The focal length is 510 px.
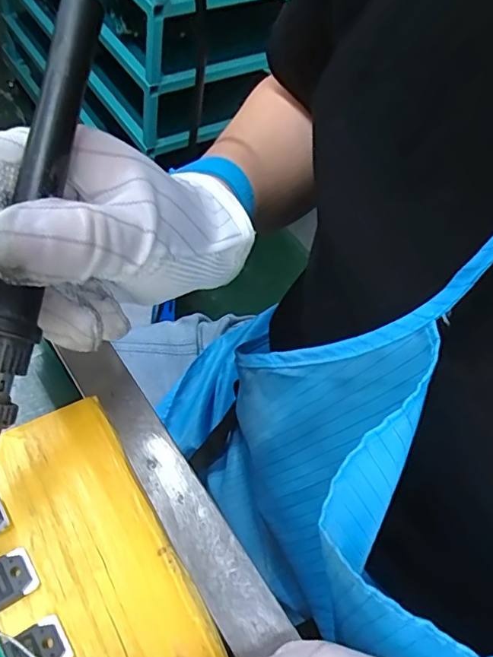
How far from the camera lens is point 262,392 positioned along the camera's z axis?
0.821 ft

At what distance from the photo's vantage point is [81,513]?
0.581 feet

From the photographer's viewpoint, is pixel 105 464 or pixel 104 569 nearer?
pixel 104 569

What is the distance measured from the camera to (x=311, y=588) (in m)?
0.239

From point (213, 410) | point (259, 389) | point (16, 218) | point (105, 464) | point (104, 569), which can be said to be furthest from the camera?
point (213, 410)

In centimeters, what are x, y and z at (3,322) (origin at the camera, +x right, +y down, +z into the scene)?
(-7.5, -0.1, 14.8)

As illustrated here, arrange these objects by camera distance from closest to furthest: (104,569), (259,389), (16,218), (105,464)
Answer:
(16,218), (104,569), (105,464), (259,389)

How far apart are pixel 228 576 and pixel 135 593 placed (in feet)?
0.197

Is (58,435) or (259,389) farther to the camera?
(259,389)

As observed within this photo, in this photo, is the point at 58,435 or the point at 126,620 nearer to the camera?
the point at 126,620

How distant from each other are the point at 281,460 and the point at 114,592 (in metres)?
0.103

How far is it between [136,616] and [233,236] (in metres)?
0.154

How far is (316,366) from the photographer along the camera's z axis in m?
0.212

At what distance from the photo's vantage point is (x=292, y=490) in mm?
239

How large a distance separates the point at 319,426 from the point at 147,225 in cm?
11.1

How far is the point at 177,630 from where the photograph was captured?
16.2cm

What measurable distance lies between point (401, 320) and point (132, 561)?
12.8cm

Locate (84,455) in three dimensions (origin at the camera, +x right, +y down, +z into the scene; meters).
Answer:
(-0.065, 0.051, 0.192)

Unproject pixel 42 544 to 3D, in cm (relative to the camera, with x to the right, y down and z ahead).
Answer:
(-7.4, 7.9, 16.8)

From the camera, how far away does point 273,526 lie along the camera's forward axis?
0.251 metres

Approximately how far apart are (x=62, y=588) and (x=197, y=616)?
0.159ft

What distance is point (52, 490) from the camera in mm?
181

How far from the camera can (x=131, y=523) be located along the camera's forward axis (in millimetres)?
179
